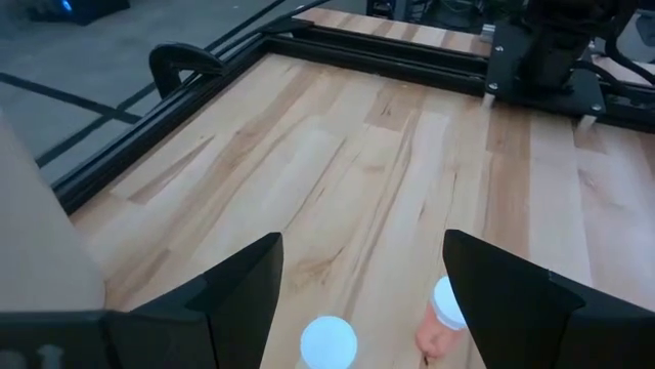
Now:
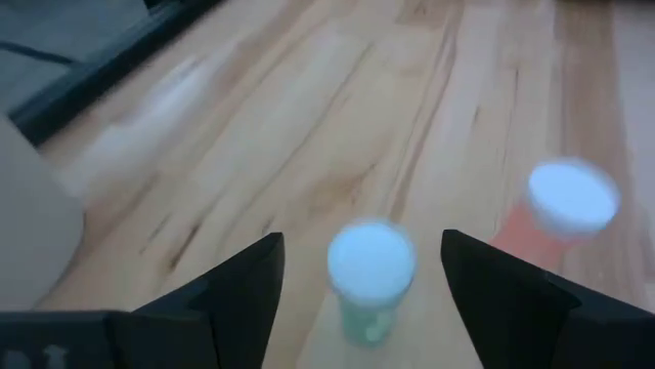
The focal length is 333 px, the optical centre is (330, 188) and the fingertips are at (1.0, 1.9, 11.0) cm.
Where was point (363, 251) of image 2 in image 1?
[324, 339]
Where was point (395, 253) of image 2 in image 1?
[344, 341]
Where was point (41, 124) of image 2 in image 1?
[72, 198]
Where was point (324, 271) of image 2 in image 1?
[298, 346]
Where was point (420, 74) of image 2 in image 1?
[381, 171]
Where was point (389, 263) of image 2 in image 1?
[340, 348]
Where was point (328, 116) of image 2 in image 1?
[307, 204]
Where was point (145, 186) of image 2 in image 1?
[156, 260]
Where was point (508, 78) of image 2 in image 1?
[449, 180]
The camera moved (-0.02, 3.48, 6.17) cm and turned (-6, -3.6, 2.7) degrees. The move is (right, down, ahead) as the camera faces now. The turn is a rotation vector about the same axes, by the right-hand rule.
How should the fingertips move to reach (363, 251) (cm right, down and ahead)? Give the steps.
In image 1: (324, 339)
Lens distortion: small
With the camera's turn undone = (324, 339) rotated by (6, 3.6, -2.7) degrees = (351, 299)
Disparity in y = 299 − 251 = 48 px
Pixels from centre = 299 − 188 = 111 px
Depth = (focal length × move down − pixels from centre × move ahead) / disparity = (333 × 3.48 − 111 × 6.17) / 48 = (1158.84 − 684.87) / 48 = 473.97 / 48 = 9.9 cm
Right of the camera = (x − centre x) × depth / focal length = (363 − 330) × 9.9 / 333 = 1.0 cm
Down from the camera = (y − centre y) × depth / focal length = (251 − 188) × 9.9 / 333 = 1.9 cm
From the fingertips = (right, down, depth) − fingertips = (1.0, 1.9, 9.9) − (1.0, 1.9, 11.0) = (0.0, 0.0, -1.1) cm
Between the fingers? yes
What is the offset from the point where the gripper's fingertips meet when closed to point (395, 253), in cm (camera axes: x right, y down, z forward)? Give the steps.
In image 1: (344, 341)
Lens distortion: small
With the camera's turn undone = (344, 341) rotated by (6, 3.6, -2.7) degrees = (370, 300)
Disparity in y = 300 − 253 = 47 px
Pixels from centre = 300 − 188 = 112 px
Depth = (focal length × move down − pixels from centre × move ahead) / disparity = (333 × 3.48 − 112 × 6.17) / 47 = (1158.84 − 691.04) / 47 = 467.8 / 47 = 10.0 cm
Right of the camera = (x − centre x) × depth / focal length = (395 − 330) × 10.0 / 333 = 2.0 cm
Down from the camera = (y − centre y) × depth / focal length = (253 − 188) × 10.0 / 333 = 2.0 cm
From the fingertips = (right, down, depth) − fingertips = (2.0, 2.0, 10.0) − (1.0, 1.9, 11.0) = (1.0, 0.1, -1.0) cm
Between the fingers? yes
